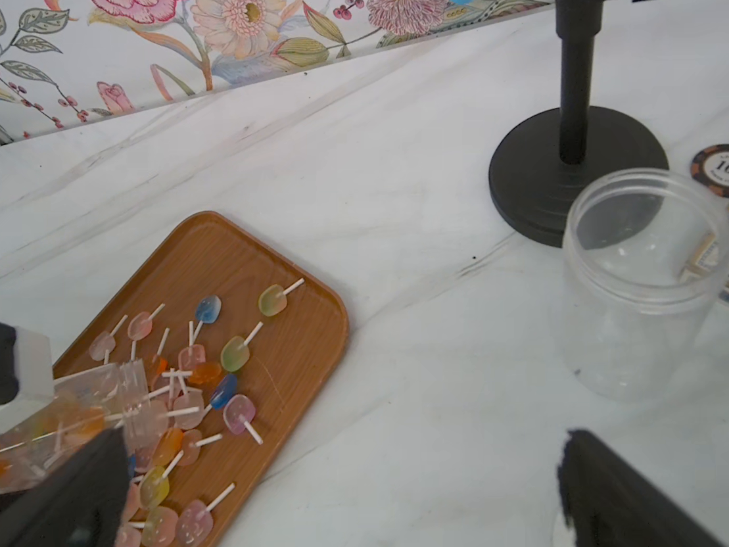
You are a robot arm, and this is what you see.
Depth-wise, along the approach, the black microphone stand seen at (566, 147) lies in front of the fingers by 0.216 meters.
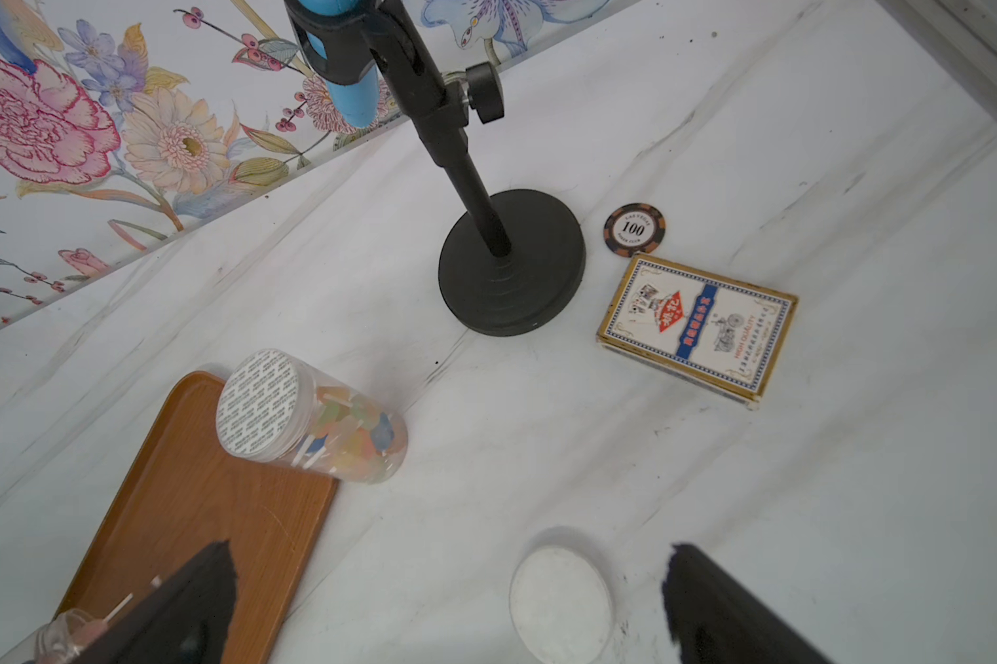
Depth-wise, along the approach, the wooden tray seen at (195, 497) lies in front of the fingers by 0.210 meters.
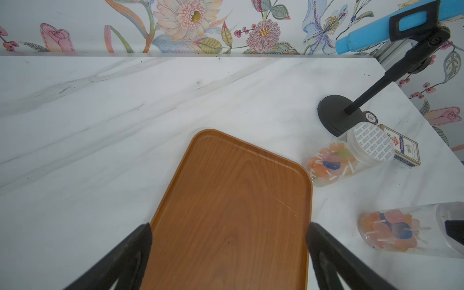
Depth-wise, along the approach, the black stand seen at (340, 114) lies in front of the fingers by 0.285 meters.
